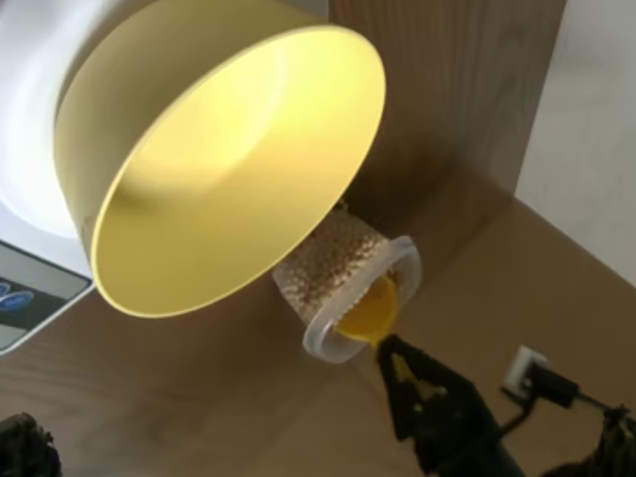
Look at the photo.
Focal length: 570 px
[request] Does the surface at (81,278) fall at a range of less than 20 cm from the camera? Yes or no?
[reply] no
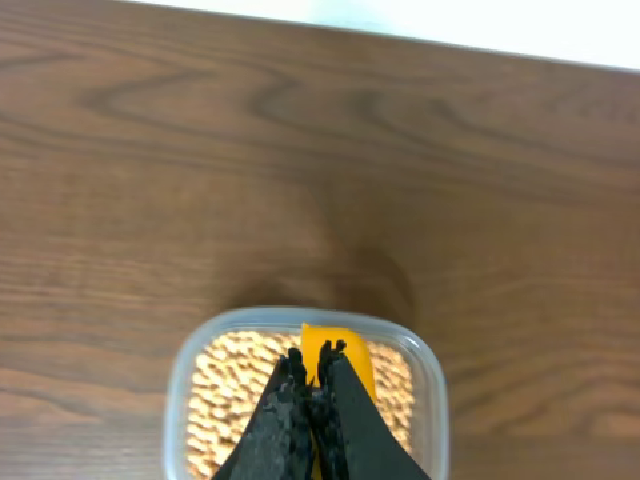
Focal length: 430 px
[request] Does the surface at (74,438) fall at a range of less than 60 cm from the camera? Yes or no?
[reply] yes
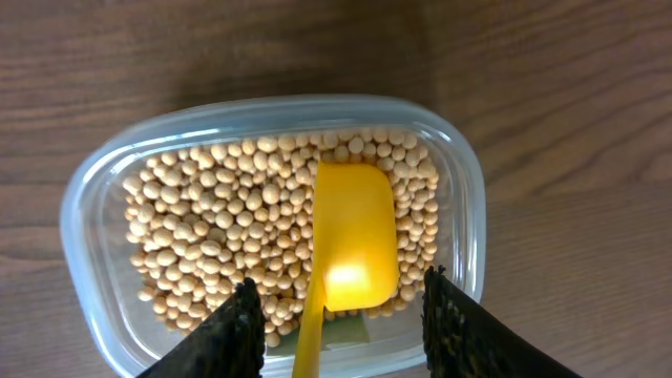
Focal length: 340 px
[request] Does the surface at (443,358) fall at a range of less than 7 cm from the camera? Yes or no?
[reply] no
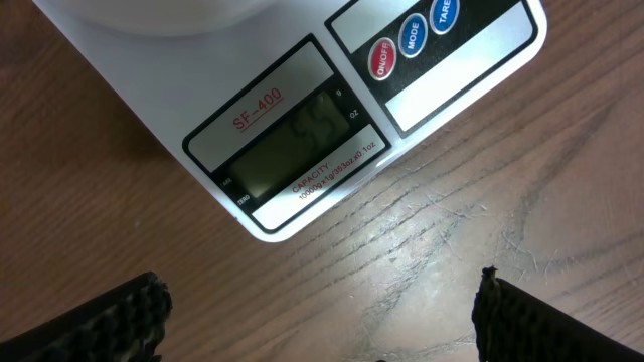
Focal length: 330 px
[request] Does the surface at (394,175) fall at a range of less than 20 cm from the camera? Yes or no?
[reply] yes
